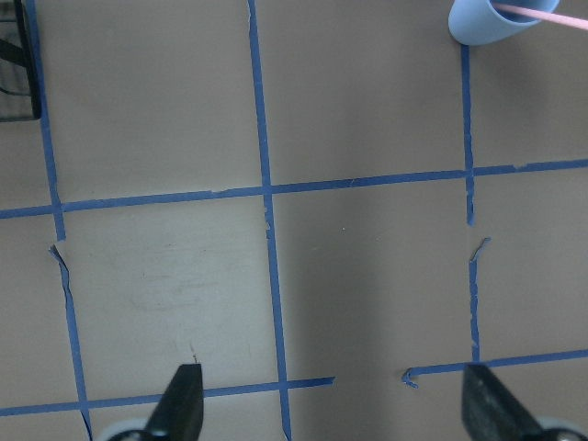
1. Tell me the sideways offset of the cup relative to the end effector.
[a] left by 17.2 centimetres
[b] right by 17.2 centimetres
b
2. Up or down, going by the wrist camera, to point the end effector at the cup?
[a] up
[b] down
a
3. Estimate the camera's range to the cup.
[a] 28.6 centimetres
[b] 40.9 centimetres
b
